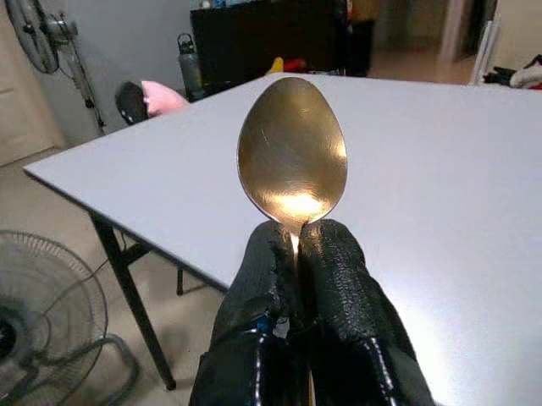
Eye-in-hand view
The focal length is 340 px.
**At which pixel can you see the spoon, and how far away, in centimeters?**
[292, 152], 12.3 cm

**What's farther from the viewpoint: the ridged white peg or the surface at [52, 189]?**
not in frame

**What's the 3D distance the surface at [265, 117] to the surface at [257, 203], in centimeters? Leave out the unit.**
3.2

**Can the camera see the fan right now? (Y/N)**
Y

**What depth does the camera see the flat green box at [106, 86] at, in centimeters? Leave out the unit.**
no flat green box in this image

